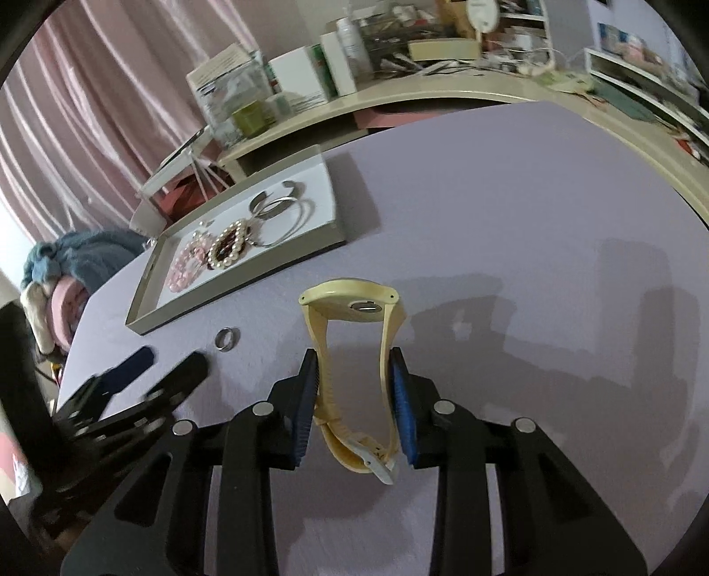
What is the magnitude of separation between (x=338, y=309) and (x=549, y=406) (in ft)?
0.416

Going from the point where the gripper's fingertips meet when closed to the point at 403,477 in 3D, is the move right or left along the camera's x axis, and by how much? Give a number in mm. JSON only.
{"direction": "right", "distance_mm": 25}

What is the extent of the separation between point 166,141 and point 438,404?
1222mm

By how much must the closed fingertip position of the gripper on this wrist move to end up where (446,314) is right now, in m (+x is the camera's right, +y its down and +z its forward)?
(0.058, -0.020, 0.037)

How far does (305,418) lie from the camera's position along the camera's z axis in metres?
0.083

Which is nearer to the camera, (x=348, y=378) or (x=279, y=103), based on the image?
(x=348, y=378)

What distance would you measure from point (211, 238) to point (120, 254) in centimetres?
99.9

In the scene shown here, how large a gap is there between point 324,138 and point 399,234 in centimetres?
59.1

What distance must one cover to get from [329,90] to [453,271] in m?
0.707

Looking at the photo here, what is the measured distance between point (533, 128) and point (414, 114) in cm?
35.2

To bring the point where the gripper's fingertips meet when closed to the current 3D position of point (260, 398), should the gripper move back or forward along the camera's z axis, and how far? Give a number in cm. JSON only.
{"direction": "forward", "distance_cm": 4.4}

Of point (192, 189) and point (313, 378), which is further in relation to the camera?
point (192, 189)

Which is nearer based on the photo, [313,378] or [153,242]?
[313,378]

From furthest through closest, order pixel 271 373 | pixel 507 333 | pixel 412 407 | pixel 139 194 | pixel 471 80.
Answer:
pixel 139 194 → pixel 471 80 → pixel 271 373 → pixel 507 333 → pixel 412 407

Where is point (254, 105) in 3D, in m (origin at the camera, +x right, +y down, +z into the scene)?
(-0.261, -0.481, 0.569)

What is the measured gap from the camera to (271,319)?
212 millimetres

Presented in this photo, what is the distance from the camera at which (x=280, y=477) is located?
0.135 meters

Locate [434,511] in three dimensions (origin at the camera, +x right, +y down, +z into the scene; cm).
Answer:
(4.2, 11.5, 10.0)

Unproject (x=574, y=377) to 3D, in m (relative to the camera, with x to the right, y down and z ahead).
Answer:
(0.126, 0.051, 0.112)

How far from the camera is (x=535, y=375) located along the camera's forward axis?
12.3 centimetres

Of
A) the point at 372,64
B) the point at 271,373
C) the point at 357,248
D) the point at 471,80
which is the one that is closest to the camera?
the point at 271,373

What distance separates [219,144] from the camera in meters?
0.638

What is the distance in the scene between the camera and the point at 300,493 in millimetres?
126

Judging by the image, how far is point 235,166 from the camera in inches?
24.41

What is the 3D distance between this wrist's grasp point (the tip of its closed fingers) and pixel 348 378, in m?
0.039

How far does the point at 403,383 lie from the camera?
92 millimetres

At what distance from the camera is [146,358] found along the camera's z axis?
7.00 inches
